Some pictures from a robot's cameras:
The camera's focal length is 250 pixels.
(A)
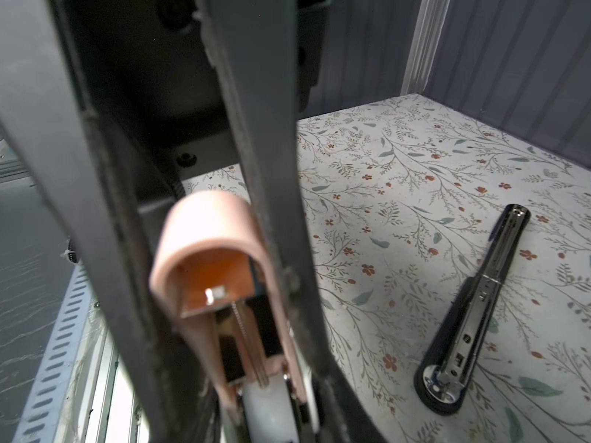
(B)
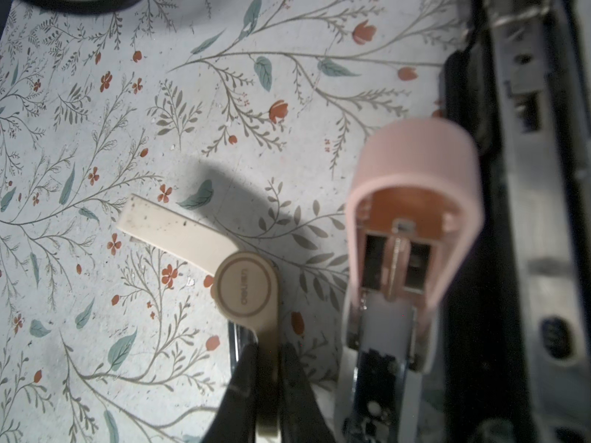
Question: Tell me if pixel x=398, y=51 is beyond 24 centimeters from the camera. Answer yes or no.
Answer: no

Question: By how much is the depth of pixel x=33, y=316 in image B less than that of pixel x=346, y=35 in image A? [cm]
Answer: 44.6

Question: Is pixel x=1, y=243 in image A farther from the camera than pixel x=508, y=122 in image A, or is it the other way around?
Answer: pixel x=508, y=122 in image A

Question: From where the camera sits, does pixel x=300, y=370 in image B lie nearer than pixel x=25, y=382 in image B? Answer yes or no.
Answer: yes

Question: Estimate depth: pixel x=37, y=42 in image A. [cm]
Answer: 3.8

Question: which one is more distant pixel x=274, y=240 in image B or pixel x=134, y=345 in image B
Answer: pixel x=134, y=345 in image B

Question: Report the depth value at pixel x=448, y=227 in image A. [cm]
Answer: 38.6

